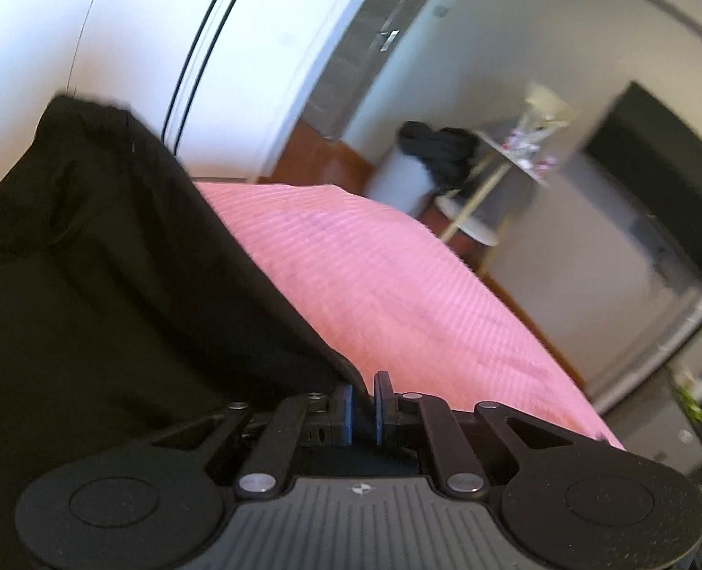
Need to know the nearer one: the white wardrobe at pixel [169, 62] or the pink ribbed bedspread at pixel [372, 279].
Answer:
the pink ribbed bedspread
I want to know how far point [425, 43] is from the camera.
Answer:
about 1.97 meters
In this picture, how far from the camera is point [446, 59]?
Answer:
about 1.90 meters
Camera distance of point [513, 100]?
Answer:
about 1.67 meters
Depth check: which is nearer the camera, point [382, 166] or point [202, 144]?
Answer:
point [202, 144]
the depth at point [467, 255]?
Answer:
about 1.84 meters
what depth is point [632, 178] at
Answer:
about 1.25 meters
